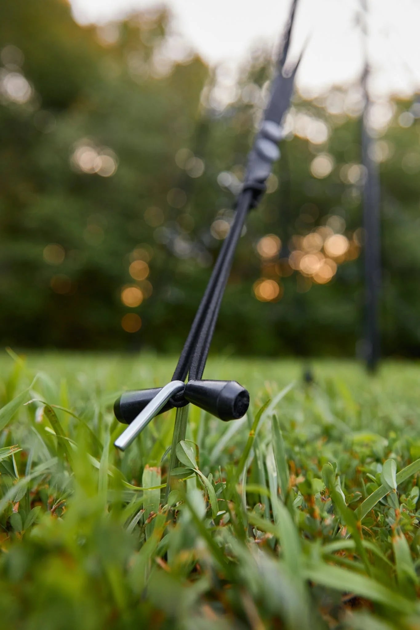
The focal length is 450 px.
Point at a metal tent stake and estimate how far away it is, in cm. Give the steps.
Pixel: (148, 413)
Endpoints: (116, 447), (179, 380)
Apparent span = √((179 − 116)² + (447 − 380)²) = 92 px
Real span ≈ 4.8 cm
Depth = focal length × real span / apparent span = 450 × 4.8 / 92 = 23.5 cm
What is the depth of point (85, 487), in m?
0.190
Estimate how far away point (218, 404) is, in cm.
23.6
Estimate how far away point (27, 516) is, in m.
0.284
